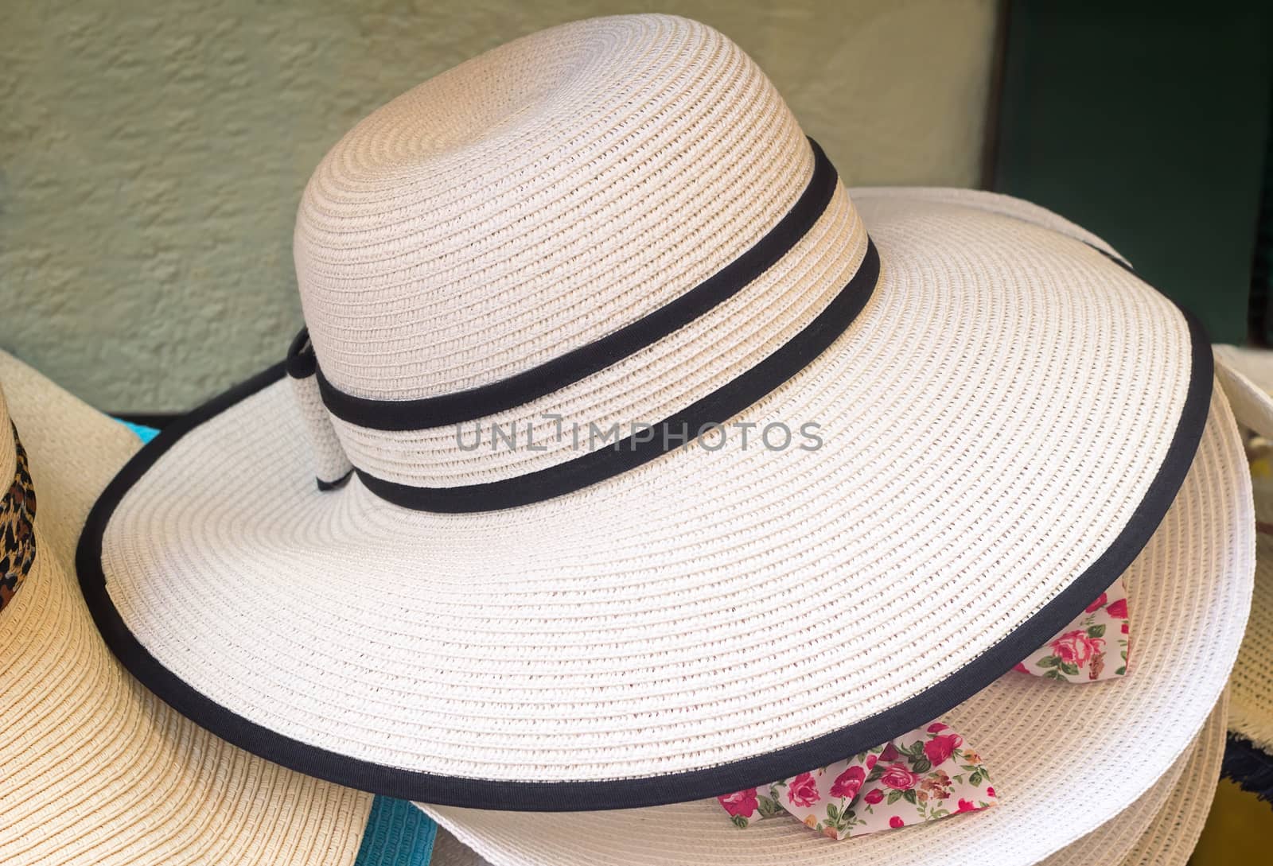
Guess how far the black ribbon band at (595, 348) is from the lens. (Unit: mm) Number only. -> 458
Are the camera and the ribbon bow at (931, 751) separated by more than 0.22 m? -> yes
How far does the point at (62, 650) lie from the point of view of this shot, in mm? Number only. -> 472
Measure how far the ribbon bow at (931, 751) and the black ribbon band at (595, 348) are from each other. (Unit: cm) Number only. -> 20
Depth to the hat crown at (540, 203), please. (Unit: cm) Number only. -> 45
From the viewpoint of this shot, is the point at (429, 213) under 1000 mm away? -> yes
